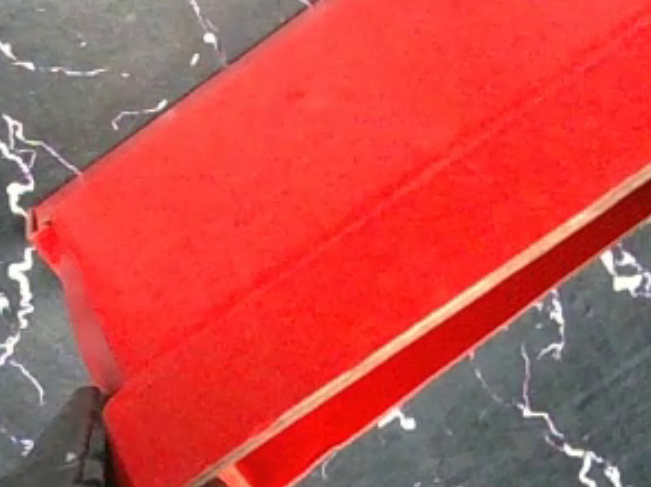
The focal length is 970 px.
Input: Figure out whether point (244,412) or point (513,59) is nearer the camera.
Output: point (244,412)
Input: please estimate depth for point (589,307)
Output: around 268 mm
Input: Estimate depth: point (133,106).
Output: around 209 mm
